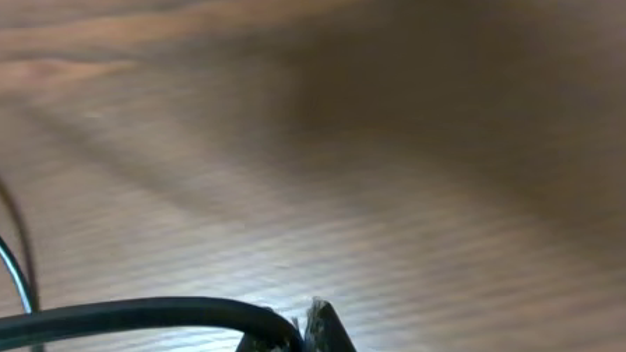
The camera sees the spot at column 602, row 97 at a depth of 0.20 meters.
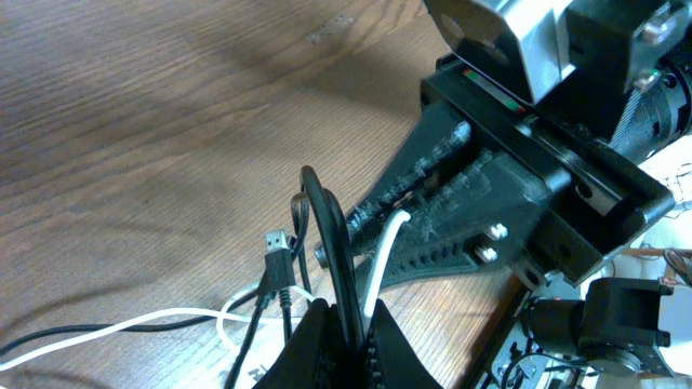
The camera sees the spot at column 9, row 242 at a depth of 0.27 meters.
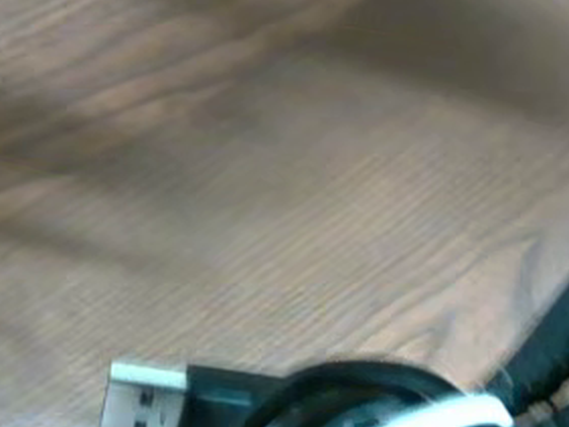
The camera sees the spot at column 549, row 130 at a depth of 0.46 meters.
